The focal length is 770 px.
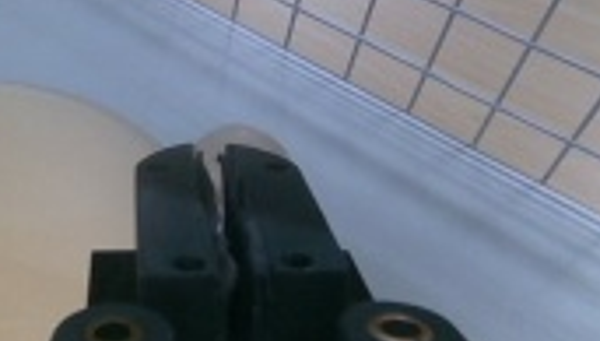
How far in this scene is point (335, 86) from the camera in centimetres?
29.0

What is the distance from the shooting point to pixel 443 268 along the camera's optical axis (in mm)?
243

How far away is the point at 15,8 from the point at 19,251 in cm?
15.3

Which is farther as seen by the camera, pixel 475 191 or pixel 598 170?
pixel 598 170

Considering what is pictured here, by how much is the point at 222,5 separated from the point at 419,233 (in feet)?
0.450

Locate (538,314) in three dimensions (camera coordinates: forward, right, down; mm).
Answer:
(240, 67, 42)

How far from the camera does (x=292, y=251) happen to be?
82 millimetres

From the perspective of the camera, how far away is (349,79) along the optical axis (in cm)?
30.7

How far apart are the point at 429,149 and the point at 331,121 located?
34 millimetres

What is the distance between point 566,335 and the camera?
9.33 inches

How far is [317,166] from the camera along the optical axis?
0.260m

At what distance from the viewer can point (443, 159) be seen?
27.4 centimetres

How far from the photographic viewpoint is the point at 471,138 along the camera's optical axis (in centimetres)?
30.2

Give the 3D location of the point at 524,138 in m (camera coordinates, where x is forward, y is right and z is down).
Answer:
(0.309, 0.082, -0.012)

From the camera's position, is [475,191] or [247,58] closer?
[475,191]

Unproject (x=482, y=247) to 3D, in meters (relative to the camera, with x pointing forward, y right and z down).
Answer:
(0.252, 0.054, 0.024)

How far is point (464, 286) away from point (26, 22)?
18.2 centimetres

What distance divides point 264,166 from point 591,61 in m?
0.285

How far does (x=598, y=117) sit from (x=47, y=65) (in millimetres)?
216

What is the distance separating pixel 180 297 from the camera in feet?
0.251
